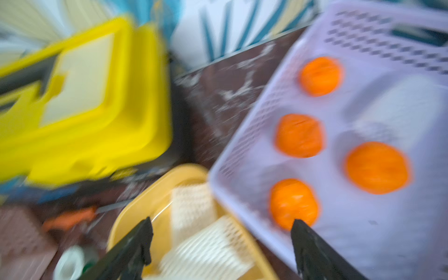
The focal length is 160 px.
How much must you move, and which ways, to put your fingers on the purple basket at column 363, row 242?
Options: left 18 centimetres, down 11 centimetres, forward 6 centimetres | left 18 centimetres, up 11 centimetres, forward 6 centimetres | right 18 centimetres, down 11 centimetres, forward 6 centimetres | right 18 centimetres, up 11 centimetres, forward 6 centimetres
right 18 centimetres, down 11 centimetres, forward 6 centimetres
